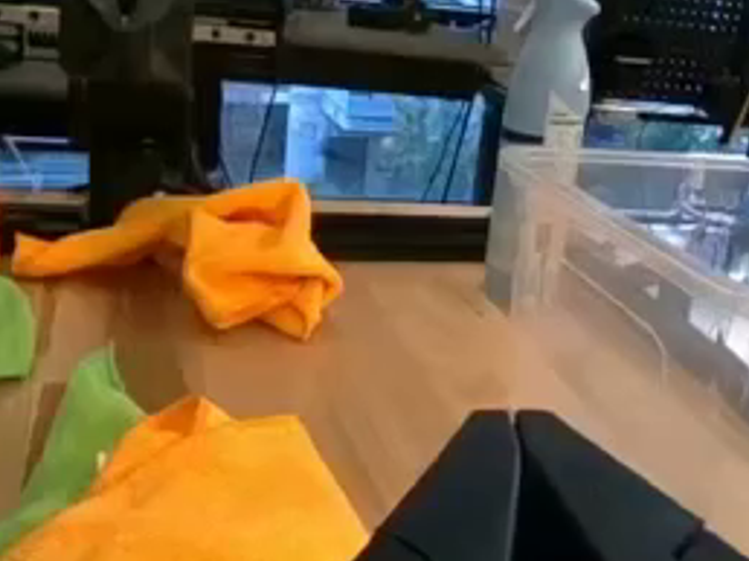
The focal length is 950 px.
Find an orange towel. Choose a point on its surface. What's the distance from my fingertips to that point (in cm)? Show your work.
Where the fingertips would meet: at (524, 450), depth ≈ 10.9 cm
Orange towel: at (213, 533), depth ≈ 31.6 cm
Ahead = object depth - fingertip depth = 31.6 - 10.9 = 20.7 cm
Right of the fingertips ≈ -8.4 cm
Down from the fingertips ≈ 6.3 cm
Distance = √(ahead² + right² + down²) = √(20.7² + (-8.4)² + 6.3²) = 23.2 cm
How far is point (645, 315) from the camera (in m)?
0.394
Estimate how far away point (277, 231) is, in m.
0.647
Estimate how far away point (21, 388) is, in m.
0.508
